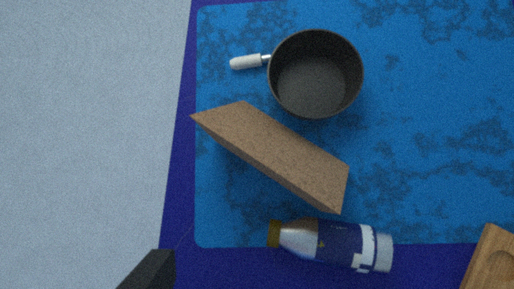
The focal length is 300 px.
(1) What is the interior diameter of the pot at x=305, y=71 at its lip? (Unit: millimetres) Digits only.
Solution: 105
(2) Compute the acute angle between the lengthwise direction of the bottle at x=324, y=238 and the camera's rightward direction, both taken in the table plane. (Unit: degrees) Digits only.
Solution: 9
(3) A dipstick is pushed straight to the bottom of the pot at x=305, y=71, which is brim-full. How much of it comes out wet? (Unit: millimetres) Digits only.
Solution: 43
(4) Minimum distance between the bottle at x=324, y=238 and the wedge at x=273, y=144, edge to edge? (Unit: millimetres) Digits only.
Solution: 7
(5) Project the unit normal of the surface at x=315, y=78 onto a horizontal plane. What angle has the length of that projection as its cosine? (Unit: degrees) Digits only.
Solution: 90
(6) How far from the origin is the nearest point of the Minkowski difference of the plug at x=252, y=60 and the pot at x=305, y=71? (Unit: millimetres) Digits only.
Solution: 13
